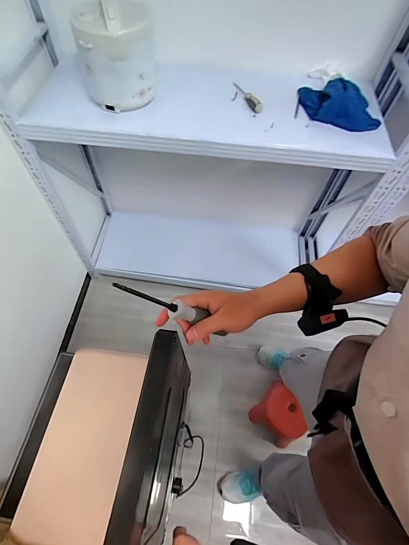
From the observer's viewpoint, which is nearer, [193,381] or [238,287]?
[193,381]

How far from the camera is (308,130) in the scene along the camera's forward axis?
91.6cm

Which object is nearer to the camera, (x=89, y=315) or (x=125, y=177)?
(x=89, y=315)

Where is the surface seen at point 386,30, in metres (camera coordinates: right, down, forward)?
(0.629, -0.837, 1.075)

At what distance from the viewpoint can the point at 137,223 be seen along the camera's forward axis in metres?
1.87

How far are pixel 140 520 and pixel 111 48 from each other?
3.548ft

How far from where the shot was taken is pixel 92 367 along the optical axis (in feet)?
1.37

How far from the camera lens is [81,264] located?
1543mm

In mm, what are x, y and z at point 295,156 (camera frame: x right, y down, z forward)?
(271, -346, 900)

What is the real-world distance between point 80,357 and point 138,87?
2.720 feet

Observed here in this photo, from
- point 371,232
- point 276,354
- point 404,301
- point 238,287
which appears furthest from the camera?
point 238,287

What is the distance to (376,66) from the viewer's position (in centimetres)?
121.0

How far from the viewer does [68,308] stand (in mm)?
1515

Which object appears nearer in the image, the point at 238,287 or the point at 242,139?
the point at 242,139

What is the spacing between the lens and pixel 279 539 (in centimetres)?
108.3

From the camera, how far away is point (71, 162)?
1327 millimetres

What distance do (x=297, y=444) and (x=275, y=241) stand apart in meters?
1.08

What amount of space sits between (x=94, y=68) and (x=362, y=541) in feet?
4.01

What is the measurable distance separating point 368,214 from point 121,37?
0.93 metres

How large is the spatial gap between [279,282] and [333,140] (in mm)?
657

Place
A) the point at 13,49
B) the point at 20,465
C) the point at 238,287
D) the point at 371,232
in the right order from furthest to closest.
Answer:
1. the point at 238,287
2. the point at 13,49
3. the point at 20,465
4. the point at 371,232

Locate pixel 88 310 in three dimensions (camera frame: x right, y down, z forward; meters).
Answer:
(-0.645, 0.214, 1.583)

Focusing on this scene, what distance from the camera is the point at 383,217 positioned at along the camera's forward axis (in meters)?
1.05
